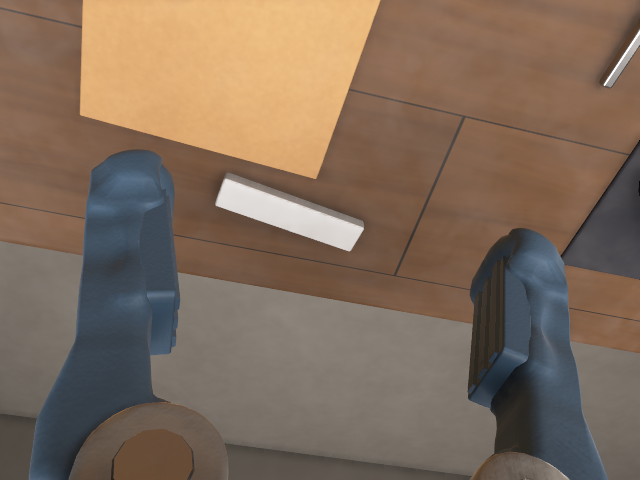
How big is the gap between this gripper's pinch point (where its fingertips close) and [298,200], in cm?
29.6

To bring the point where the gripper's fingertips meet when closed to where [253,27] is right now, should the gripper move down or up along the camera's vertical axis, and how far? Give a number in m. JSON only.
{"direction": "up", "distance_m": 0.135}

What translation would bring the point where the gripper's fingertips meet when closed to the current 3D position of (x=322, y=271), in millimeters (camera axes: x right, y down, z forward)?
(-1, 32, 348)

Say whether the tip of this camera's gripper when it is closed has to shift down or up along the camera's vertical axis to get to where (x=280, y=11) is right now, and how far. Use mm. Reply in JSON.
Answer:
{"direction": "up", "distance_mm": 143}

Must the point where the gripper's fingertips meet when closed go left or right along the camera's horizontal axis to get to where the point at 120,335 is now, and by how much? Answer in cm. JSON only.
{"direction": "left", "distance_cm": 3.3}

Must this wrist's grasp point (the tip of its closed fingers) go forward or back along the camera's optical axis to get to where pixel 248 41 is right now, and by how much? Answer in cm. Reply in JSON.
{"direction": "forward", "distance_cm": 21.9}

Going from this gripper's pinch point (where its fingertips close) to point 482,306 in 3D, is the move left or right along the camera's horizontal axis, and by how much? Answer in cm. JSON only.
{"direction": "right", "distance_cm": 3.3}

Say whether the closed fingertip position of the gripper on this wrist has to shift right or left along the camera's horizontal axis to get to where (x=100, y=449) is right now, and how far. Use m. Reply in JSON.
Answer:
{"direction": "left", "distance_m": 0.029}

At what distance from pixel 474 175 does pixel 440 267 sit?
0.317 feet

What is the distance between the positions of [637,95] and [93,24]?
0.374m

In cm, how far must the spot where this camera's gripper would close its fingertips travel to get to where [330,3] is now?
25.1

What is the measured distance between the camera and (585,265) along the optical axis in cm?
45.9

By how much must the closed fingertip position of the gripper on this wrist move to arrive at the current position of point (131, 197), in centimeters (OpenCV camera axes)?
(-3.9, -0.5, -2.4)

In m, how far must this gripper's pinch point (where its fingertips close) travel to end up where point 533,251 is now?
0.045

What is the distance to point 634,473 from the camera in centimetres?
212.4

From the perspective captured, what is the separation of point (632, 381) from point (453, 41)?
5.948 feet

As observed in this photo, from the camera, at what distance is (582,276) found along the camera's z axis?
472mm

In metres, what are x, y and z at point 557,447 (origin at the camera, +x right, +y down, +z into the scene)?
(0.036, 0.032, 0.079)

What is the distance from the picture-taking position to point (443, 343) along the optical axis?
1.641 meters

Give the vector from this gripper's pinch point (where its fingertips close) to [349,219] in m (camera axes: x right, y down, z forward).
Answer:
(0.021, -0.014, 0.304)
